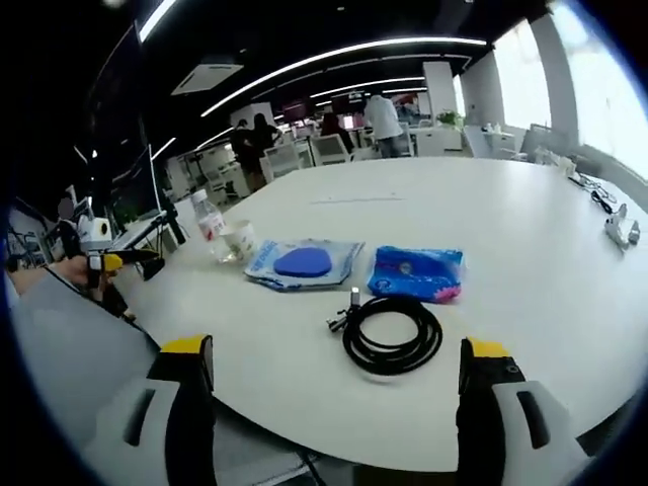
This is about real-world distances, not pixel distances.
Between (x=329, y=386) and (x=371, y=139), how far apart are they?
11.741 ft

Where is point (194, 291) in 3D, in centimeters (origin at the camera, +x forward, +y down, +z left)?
(38.7, 9.9, 30.3)

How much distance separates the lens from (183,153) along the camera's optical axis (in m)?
4.31

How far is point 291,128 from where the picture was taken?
3.38m

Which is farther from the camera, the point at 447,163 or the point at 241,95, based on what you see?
the point at 241,95

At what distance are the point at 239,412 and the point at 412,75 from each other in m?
6.37

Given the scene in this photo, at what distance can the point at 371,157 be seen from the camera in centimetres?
291.6

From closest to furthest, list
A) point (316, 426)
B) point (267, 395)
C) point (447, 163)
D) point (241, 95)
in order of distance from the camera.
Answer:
point (316, 426) → point (267, 395) → point (447, 163) → point (241, 95)

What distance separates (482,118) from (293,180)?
5238 mm

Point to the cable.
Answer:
[393, 334]

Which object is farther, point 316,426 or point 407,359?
point 407,359

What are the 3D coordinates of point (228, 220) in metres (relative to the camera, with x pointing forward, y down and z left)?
(0.743, -0.098, 0.403)

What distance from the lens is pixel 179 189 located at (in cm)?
448.5

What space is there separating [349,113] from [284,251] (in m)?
3.39

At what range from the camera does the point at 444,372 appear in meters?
0.17

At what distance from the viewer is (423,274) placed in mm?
284

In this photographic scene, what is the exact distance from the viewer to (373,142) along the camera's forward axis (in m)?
3.17

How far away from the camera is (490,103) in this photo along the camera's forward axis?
2884 mm

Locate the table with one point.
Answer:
(527, 233)
